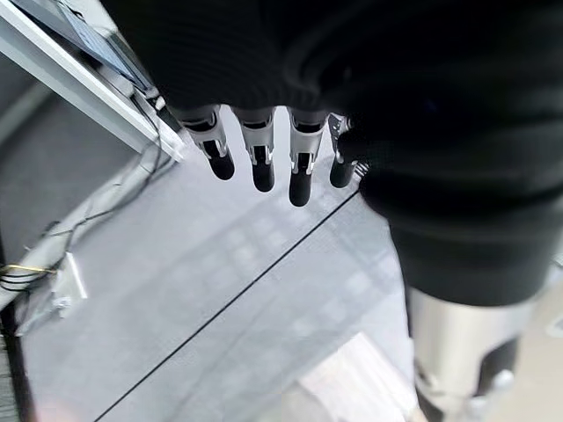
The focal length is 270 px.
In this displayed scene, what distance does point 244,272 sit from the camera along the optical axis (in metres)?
0.58

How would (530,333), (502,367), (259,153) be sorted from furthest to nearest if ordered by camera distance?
(530,333) → (259,153) → (502,367)

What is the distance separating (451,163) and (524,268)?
4.1 centimetres

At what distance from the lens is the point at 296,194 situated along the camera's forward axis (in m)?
0.19

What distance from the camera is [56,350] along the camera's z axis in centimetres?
62.8

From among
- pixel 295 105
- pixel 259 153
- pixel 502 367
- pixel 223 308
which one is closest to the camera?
pixel 295 105

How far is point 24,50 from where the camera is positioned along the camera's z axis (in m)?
0.44

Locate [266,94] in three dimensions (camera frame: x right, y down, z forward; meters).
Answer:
(-0.005, -0.036, 0.073)

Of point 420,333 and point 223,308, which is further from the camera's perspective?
point 223,308

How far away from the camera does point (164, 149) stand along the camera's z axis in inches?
26.99

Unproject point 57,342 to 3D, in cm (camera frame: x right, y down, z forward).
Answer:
(-52.3, 25.9, 63.5)

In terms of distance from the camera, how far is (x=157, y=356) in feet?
1.85

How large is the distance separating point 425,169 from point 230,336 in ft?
1.81

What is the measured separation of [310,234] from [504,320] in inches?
19.21

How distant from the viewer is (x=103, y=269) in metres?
0.68

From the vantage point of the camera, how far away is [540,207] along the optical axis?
0.05 meters

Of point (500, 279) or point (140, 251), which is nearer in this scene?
point (500, 279)

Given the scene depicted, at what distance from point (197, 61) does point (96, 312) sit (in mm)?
743

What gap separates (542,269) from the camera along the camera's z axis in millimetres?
73

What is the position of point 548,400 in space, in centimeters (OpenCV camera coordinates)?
(38.7, 25.0, 39.5)

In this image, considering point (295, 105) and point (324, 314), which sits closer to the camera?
point (295, 105)

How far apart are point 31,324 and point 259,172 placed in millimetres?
823

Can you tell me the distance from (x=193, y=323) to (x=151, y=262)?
188 millimetres
